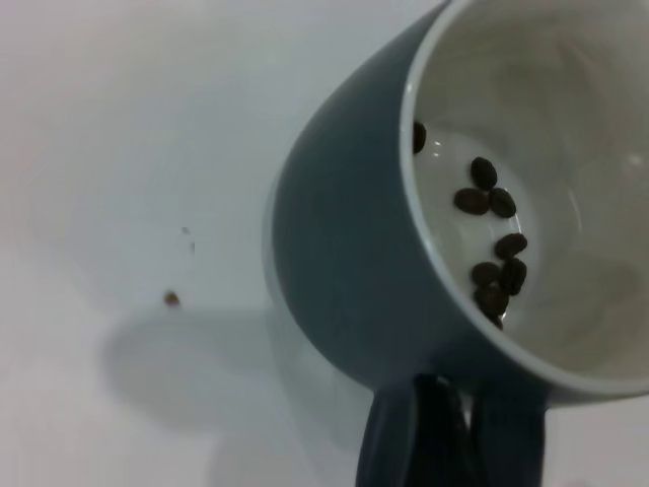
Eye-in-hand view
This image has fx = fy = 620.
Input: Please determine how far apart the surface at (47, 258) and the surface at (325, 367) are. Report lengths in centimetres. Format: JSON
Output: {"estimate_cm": 8.3}
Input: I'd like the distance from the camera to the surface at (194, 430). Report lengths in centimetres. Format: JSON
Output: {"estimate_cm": 17.0}
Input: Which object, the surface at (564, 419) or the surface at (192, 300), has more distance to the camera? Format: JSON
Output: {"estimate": "surface at (564, 419)"}
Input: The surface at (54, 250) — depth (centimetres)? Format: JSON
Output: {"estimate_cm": 16.6}
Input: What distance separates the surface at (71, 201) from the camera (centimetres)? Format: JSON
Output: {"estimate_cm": 16.9}
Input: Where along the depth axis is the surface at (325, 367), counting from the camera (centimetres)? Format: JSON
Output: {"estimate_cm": 18.3}
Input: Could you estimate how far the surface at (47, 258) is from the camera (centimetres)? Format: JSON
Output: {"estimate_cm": 16.5}
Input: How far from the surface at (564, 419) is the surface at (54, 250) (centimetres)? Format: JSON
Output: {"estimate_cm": 16.5}
